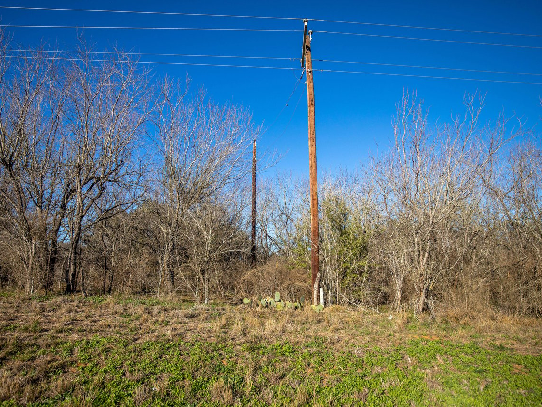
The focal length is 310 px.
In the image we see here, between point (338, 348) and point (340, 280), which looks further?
point (340, 280)

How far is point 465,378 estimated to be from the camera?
15.4 ft

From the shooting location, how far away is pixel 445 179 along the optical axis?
9.01 m

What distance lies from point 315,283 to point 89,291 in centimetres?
836

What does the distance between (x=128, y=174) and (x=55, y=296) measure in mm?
4842

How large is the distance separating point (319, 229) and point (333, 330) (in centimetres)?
485

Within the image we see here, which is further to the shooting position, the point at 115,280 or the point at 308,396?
the point at 115,280

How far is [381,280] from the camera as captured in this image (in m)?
11.4

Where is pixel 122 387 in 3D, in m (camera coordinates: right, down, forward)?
(-1.92, 2.38, 3.91)

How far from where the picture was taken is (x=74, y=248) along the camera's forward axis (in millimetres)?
10611

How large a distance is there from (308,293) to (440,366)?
6.35 m

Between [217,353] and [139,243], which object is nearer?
[217,353]

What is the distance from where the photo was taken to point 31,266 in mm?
9593

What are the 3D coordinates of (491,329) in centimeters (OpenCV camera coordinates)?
(521, 299, 757)

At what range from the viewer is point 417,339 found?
656cm

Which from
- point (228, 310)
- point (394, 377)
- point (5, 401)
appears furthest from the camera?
point (228, 310)

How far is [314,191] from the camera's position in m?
10.0

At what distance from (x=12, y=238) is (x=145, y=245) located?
212 inches

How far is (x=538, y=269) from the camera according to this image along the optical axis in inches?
373

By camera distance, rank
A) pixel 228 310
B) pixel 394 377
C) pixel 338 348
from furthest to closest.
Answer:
pixel 228 310, pixel 338 348, pixel 394 377

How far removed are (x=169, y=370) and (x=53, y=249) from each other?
27.2ft

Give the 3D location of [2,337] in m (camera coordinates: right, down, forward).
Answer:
(-4.63, 2.31, 5.12)

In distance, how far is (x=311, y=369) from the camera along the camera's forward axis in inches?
197
